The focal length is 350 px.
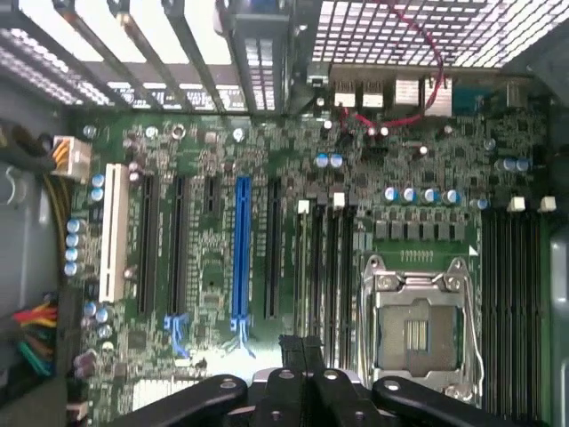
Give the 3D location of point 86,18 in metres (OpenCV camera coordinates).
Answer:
(-0.077, -0.078, 0.135)

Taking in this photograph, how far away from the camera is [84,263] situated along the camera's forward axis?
0.228 meters

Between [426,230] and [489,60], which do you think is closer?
[489,60]

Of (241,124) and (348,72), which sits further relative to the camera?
(241,124)

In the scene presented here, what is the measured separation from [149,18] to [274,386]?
0.138 metres

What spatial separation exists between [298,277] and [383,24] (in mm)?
151

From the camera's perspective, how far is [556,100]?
9.06 inches

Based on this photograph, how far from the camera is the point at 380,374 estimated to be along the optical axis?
224mm

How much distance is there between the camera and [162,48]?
6.11 inches

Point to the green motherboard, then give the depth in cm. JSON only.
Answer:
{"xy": [213, 266], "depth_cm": 23.0}

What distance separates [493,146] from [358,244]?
11.4cm

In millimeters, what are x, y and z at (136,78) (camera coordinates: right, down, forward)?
(-79, -75, 187)

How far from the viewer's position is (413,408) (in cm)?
8.6

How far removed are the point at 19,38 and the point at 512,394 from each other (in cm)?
33.4

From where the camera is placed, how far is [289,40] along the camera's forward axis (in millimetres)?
144

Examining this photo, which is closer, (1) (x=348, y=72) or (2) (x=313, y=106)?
(1) (x=348, y=72)

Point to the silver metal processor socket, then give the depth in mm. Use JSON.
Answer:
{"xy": [415, 329], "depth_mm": 227}

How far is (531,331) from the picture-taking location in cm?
22.7

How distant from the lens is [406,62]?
199 mm
